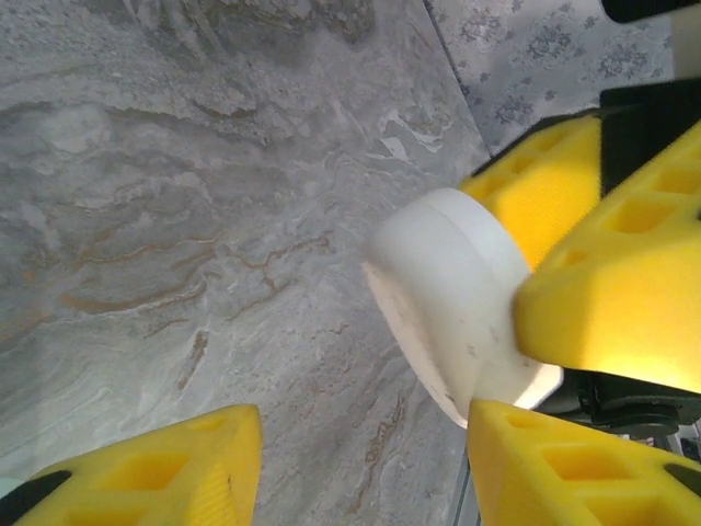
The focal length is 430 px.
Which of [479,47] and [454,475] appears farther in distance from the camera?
[479,47]

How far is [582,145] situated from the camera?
119 millimetres

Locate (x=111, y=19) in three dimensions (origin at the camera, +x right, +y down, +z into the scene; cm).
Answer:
(-9.8, -9.8, 17.0)

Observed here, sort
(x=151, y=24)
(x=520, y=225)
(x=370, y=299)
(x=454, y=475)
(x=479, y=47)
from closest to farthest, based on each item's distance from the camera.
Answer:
(x=520, y=225) < (x=151, y=24) < (x=370, y=299) < (x=454, y=475) < (x=479, y=47)

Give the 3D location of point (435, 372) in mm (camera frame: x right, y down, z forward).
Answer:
(18, 24, 96)

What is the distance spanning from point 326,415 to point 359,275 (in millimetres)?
86

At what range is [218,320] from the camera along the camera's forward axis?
17.7 centimetres

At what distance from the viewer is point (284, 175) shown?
23.0 cm

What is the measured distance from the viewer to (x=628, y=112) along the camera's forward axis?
12.3cm

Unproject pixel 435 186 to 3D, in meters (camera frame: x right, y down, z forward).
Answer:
(0.071, -0.068, 0.383)

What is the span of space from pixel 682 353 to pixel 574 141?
0.065 metres

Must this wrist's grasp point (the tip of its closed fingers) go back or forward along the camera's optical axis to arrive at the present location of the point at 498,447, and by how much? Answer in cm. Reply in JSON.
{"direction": "back", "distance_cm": 2.0}

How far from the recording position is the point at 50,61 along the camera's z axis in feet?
0.486

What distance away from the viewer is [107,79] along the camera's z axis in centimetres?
16.3

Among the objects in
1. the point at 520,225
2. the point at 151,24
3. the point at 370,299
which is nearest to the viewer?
the point at 520,225

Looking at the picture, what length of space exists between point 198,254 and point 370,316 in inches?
4.63

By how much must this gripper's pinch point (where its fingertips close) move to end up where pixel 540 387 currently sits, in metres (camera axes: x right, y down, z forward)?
(0.039, -0.008, 0.001)

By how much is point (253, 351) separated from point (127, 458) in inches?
4.70

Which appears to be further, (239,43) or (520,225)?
(239,43)

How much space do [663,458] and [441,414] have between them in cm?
25.0

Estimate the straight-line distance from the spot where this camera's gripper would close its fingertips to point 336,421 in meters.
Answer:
0.133

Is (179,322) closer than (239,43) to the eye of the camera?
Yes

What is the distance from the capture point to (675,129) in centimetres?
12.1

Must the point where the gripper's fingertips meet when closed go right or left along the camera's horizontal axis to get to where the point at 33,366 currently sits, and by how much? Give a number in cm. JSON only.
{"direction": "left", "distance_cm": 9.6}

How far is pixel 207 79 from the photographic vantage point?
20.3 centimetres

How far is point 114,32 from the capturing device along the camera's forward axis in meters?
0.170

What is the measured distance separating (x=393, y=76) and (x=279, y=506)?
332 millimetres
